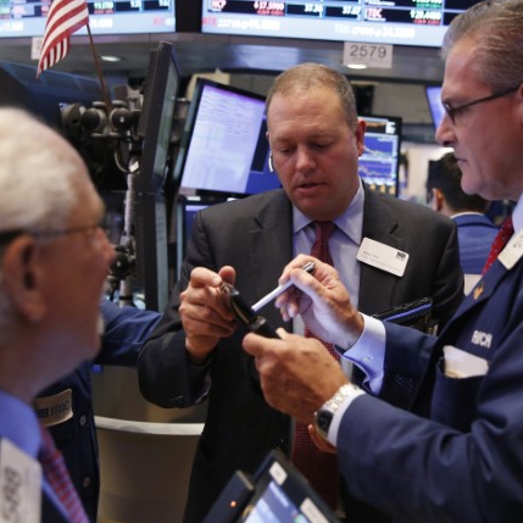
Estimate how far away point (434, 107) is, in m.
4.289
